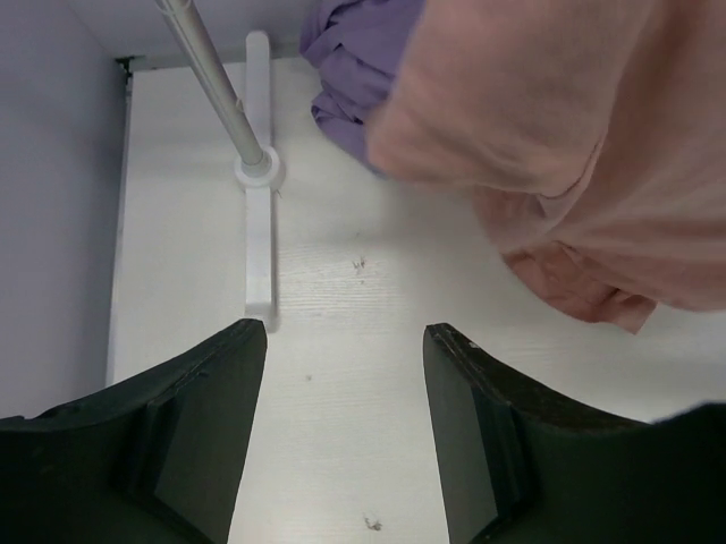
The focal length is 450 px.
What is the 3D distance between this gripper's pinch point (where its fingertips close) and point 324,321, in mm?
345

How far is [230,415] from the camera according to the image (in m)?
0.112

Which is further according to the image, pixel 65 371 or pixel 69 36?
pixel 69 36

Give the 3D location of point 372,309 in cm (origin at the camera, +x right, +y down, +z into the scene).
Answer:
(1.6, 3.4, 49.1)

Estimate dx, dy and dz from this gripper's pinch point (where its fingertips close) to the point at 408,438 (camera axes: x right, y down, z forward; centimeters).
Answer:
(5.8, 14.8, 30.9)

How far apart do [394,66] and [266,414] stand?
15.67 inches

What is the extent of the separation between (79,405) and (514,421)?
0.073 meters

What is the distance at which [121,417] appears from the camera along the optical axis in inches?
2.51

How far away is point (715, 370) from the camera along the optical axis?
17.91 inches

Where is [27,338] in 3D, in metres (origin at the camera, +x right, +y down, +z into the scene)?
(-0.317, 0.057, 0.420)

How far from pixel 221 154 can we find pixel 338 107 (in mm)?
155

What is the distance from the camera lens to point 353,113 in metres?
0.519

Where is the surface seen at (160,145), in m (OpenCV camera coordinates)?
(-0.249, -0.168, 0.555)

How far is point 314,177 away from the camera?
531mm

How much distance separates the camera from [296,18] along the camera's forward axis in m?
0.549

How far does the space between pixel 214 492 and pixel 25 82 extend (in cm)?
51.6

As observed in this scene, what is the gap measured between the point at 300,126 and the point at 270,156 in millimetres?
69

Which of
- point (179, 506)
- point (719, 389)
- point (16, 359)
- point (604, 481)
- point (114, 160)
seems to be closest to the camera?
point (604, 481)

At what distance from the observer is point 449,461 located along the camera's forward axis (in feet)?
0.352

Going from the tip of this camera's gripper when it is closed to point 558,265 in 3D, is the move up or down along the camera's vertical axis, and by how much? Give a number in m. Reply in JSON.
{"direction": "up", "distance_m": 0.030}

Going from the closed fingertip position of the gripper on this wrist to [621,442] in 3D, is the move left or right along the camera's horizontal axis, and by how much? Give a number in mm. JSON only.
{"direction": "right", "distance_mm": 31}

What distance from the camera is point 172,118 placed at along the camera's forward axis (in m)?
0.563

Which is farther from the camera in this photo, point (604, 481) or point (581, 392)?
point (581, 392)

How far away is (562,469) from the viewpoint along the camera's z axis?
51 millimetres

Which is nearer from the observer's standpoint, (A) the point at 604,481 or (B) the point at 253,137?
(A) the point at 604,481

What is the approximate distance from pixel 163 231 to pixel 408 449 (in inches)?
14.73

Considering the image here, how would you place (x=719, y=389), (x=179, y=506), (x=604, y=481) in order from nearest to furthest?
(x=604, y=481) → (x=179, y=506) → (x=719, y=389)
